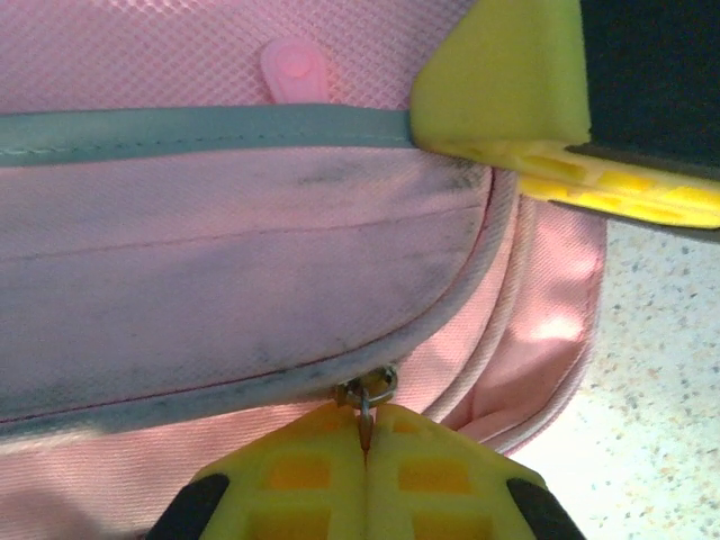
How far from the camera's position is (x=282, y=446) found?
7.2cm

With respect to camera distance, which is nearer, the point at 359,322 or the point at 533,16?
the point at 533,16

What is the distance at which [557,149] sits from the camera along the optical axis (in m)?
0.07

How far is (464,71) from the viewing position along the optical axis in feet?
0.26

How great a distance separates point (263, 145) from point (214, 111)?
0.01m

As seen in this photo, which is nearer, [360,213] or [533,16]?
[533,16]

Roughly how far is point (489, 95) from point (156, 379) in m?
0.08

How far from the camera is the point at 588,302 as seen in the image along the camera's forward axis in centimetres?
13.5

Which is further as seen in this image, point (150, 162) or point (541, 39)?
point (150, 162)

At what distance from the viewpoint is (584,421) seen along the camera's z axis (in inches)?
7.56

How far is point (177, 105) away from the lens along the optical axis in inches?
3.66

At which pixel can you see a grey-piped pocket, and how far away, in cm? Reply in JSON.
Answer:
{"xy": [225, 270], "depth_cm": 9.5}

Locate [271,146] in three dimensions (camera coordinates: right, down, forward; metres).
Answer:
(-0.019, -0.027, 0.096)

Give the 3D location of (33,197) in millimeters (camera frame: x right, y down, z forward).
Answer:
(-67, -15, 89)

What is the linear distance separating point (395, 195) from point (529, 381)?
77 millimetres

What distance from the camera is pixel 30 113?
88 millimetres

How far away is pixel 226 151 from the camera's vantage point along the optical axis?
95mm

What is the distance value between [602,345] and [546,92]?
16.7 centimetres
